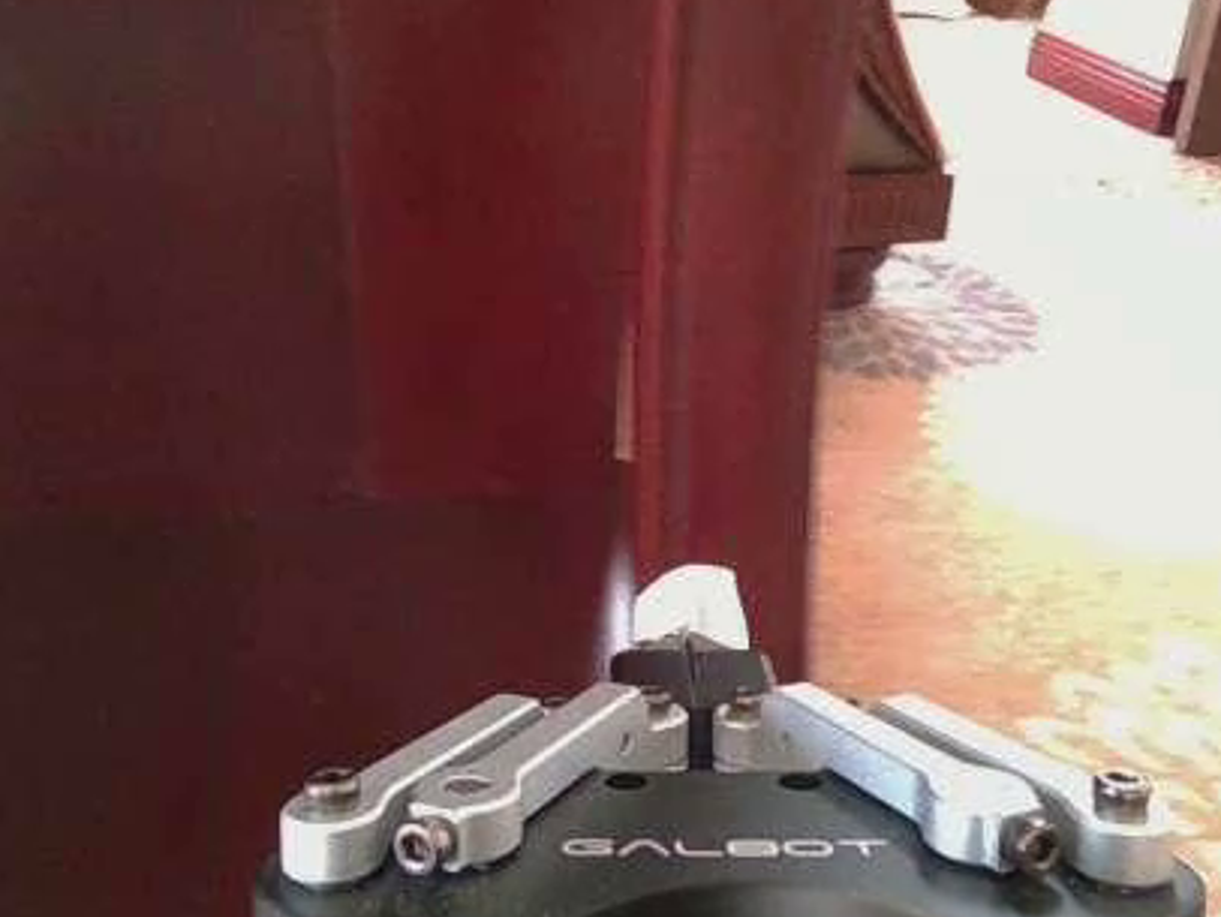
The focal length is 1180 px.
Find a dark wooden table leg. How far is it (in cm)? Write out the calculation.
Pixel: (732, 121)
Edges: (647, 148), (841, 171)
Size in pixels = √((841 - 647)² + (171 - 148)²) = 195 px
Physical size ≈ 7.0 cm
Depth = focal length · physical size / size in pixels = 1180 · 7.0 / 195 = 42.4 cm
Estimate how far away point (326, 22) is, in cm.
69.8
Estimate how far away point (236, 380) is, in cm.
78.7
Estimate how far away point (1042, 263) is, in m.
1.432
